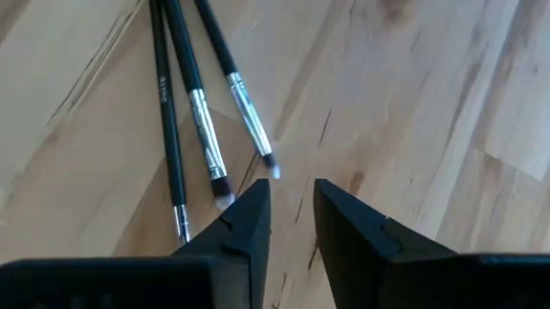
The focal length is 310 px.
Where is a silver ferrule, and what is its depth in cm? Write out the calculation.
Position in the image: (202, 118)
Opposite edges: (194, 90), (219, 177)
Span in pixels = √((219 - 194)² + (177 - 90)²) = 91 px
Physical span ≈ 4.1 cm
Distance = focal length · physical span / span in pixels = 310 · 4.1 / 91 = 14.0 cm
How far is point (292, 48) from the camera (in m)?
0.154
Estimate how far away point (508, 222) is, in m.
0.154
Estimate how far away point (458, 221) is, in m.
0.151
